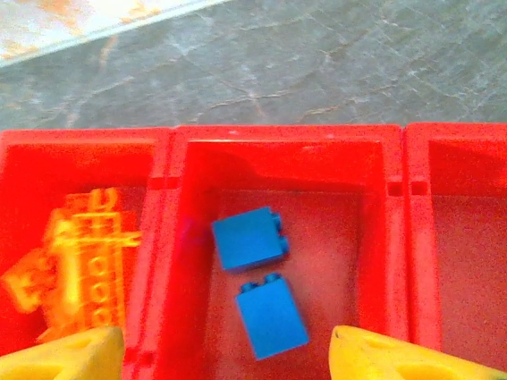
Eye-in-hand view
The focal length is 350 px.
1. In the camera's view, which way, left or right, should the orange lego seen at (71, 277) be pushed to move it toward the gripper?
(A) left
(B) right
(B) right
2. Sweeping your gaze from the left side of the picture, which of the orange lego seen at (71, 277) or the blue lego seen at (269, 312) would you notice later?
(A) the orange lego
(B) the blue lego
(B) the blue lego
